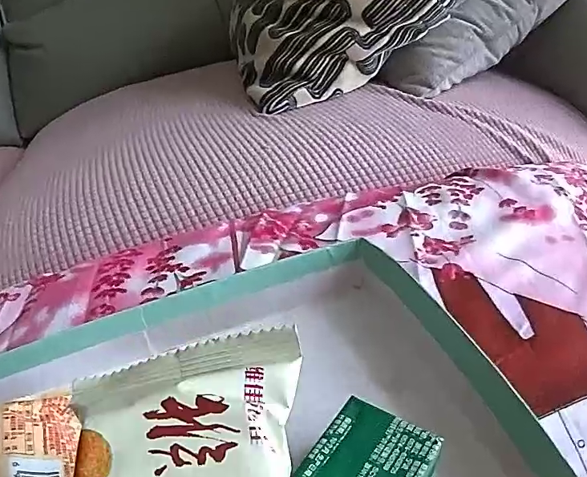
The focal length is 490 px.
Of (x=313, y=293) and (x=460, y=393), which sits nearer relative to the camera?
(x=460, y=393)

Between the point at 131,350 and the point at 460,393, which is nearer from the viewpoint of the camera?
the point at 460,393

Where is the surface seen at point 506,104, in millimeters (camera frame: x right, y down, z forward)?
(242, -161, 509)

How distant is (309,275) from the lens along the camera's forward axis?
257 mm

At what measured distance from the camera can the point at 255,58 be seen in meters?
0.529

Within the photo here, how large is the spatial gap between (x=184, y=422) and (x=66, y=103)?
85.1cm

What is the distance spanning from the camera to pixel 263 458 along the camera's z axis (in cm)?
10.2

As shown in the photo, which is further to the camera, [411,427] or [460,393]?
[460,393]

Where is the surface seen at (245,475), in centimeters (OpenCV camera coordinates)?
(-0.9, 5.1, 9.9)

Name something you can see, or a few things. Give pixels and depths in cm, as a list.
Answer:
- box [495,377]: 17.9 cm
- green pack [370,466]: 14.9 cm

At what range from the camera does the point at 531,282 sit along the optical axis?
26.8cm

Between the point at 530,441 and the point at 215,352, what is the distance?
0.123 m

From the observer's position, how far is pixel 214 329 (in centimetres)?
24.6

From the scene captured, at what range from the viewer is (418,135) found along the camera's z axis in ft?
1.458

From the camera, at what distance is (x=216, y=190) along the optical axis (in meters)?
0.393

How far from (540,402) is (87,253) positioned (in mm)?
318

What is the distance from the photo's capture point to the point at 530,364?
21.8cm

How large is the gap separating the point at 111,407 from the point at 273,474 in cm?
4.3
